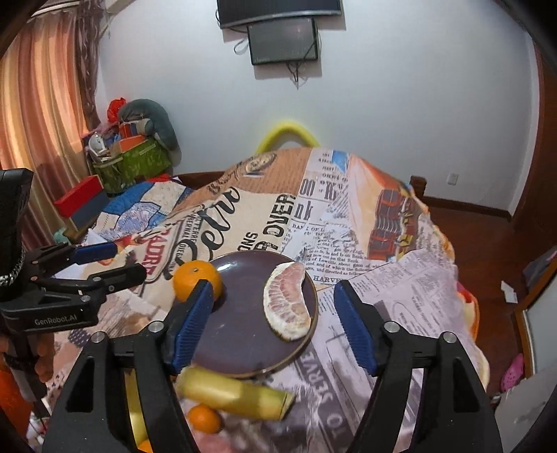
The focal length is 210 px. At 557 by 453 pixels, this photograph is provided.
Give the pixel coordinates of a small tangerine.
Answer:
(203, 418)

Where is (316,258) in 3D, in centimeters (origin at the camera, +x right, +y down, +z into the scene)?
(6.9, 4.3, 33.3)

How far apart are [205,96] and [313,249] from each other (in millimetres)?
1398

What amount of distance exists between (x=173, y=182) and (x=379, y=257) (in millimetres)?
945

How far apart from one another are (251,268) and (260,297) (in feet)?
0.164

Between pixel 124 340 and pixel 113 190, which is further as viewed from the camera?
pixel 113 190

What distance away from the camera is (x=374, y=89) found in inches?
38.20

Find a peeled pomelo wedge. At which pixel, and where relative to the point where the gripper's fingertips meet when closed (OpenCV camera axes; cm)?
(287, 307), offset (1.6, 4.9, 10.4)

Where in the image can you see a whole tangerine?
(195, 279)

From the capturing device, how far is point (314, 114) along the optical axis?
1.179 m

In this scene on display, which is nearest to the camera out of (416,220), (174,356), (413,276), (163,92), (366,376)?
(174,356)

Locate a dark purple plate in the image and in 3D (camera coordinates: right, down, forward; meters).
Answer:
(240, 335), at (-0.038, 0.124, 0.236)

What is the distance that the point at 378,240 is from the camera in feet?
1.145

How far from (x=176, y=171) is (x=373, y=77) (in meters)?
1.654

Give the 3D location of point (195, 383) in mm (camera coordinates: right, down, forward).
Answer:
(-71, 142, 155)

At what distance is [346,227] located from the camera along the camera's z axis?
15.46 inches

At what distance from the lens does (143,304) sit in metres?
0.269

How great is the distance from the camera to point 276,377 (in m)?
0.189

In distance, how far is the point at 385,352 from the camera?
0.190ft

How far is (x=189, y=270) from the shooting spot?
257 mm

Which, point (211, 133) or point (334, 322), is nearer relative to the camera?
point (334, 322)
